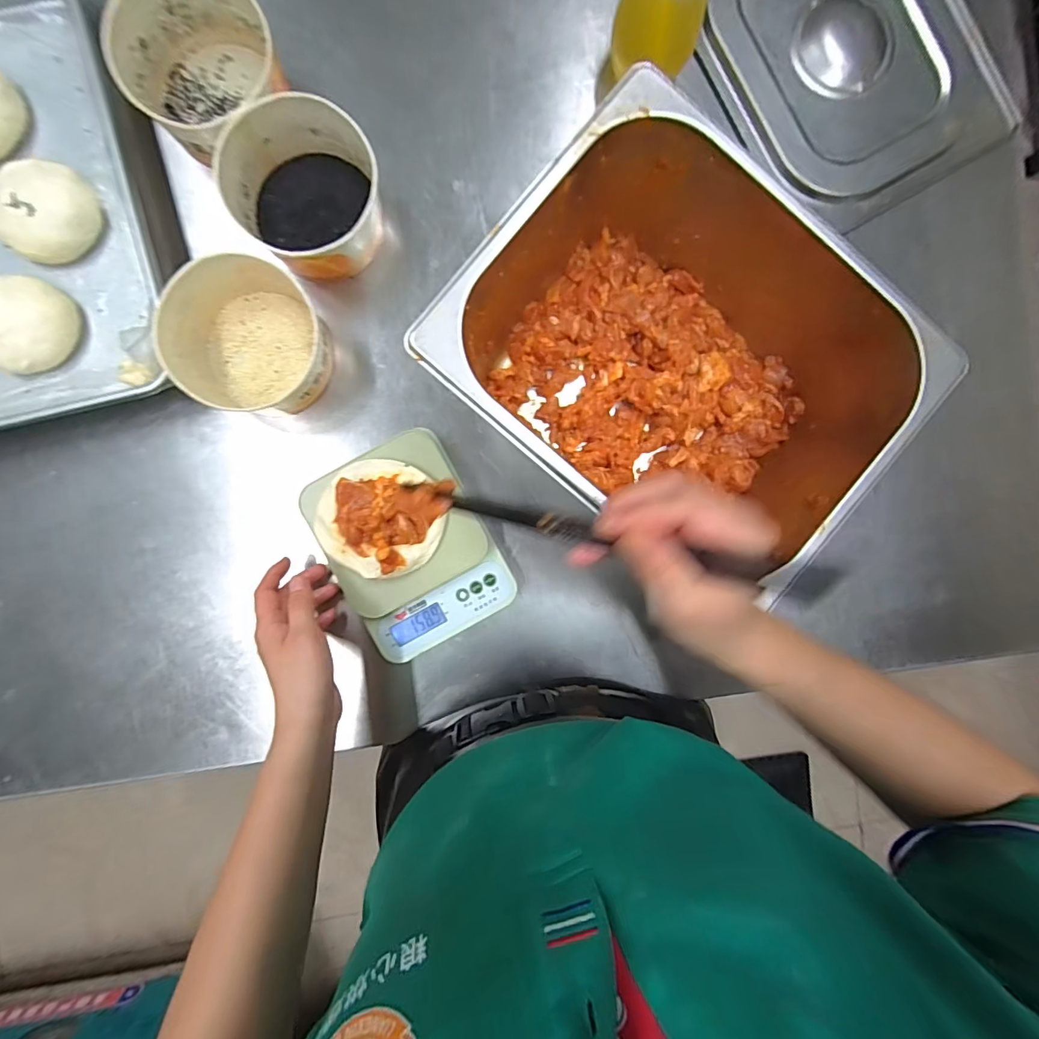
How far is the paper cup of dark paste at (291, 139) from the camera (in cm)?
43.5
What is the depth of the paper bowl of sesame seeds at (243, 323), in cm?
43.7
